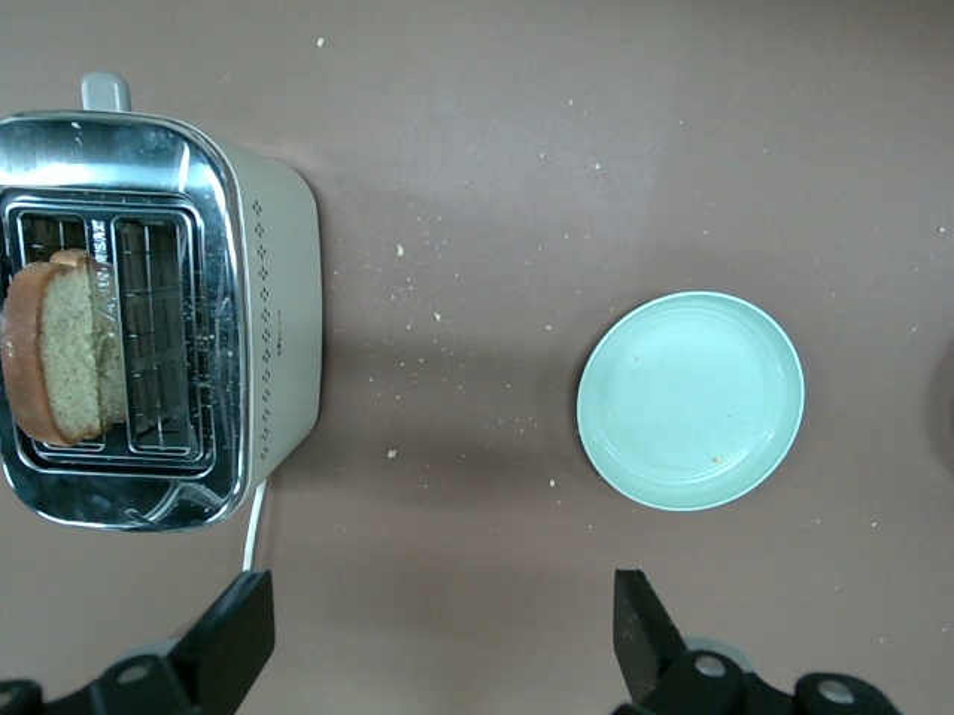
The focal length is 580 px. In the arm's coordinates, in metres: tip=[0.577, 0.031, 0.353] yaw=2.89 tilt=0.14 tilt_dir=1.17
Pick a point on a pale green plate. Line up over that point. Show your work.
Pale green plate: pixel (690, 402)
Going straight down, the gripper lands at: (478, 343)
Error right in the image ~ 0.190 m
Error up in the image ~ -0.056 m
Image right, in the arm's axes = (cos(yaw), sin(yaw)) = (cos(2.89), sin(2.89)) = (-0.969, 0.249)
Image up, in the arm's axes = (-sin(yaw), cos(yaw)) = (-0.249, -0.969)
Move = error right * image right + error up * image up = 0.190 * (-0.969, 0.249) + (-0.056) * (-0.249, -0.969) = (-0.170, 0.102) m
Target = tip + move = (0.577, 0.031) + (-0.170, 0.102) = (0.407, 0.133) m
Distance to move = sqrt((-0.170)**2 + 0.102**2) = 0.198 m
Lined up before the move (within 0.02 m)? 0.198 >= 0.02, so no
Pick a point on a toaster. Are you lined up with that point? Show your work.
Toaster: pixel (200, 224)
Going straight down, the gripper lands at: (478, 343)
Error right in the image ~ -0.148 m
Error up in the image ~ 0.105 m
Image right, in the arm's axes = (cos(yaw), sin(yaw)) = (cos(2.89), sin(2.89)) = (-0.969, 0.249)
Image up, in the arm's axes = (-sin(yaw), cos(yaw)) = (-0.249, -0.969)
Move = error right * image right + error up * image up = -0.148 * (-0.969, 0.249) + 0.105 * (-0.249, -0.969) = (0.117, -0.139) m
Target = tip + move = (0.577, 0.031) + (0.117, -0.139) = (0.694, -0.108) m
Distance to move = sqrt(0.117**2 + (-0.139)**2) = 0.182 m
Lined up (within 0.02 m)? 0.182 >= 0.02, so no
